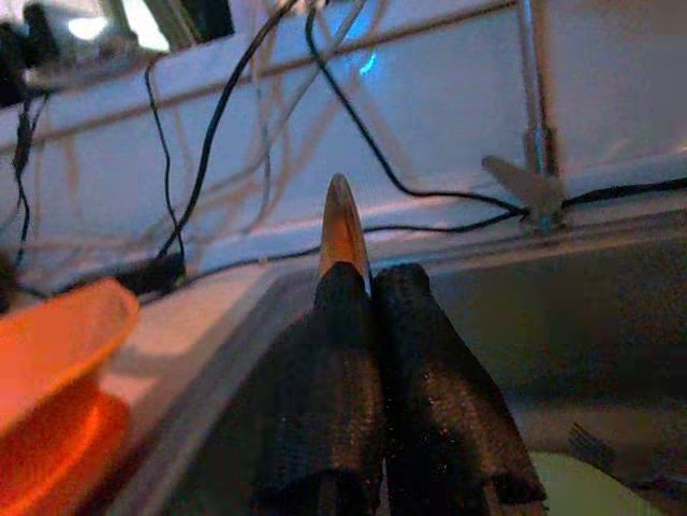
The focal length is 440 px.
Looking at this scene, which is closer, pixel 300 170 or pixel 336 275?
pixel 336 275

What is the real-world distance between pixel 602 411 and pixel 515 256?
15.8 centimetres

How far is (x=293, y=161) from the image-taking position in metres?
0.481

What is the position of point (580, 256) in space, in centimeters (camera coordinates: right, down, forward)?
(19.8, 0.3, 35.8)

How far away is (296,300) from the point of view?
15.34 inches

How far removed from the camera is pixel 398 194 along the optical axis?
469 millimetres

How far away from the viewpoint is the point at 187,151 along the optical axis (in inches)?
19.43

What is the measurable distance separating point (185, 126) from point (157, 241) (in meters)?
0.149

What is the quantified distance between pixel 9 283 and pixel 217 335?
0.415 meters

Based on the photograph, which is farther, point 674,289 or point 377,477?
point 674,289

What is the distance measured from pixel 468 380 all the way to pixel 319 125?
429 mm

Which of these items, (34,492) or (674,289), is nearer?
(34,492)

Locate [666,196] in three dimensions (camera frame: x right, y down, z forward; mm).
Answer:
(299, -53, 396)

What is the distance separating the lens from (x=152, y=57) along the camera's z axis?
0.452 meters

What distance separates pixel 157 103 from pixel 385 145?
0.253m

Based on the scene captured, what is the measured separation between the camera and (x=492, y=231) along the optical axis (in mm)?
428

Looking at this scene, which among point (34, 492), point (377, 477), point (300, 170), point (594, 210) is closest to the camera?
point (377, 477)

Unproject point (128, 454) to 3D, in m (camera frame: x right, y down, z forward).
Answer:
(-0.110, 0.103, 0.218)

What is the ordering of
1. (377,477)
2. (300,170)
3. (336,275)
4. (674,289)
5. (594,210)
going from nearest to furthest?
(377,477)
(336,275)
(674,289)
(594,210)
(300,170)

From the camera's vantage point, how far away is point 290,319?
363mm

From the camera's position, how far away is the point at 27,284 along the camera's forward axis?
1.904ft

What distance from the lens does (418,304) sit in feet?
0.255

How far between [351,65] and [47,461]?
0.397 meters
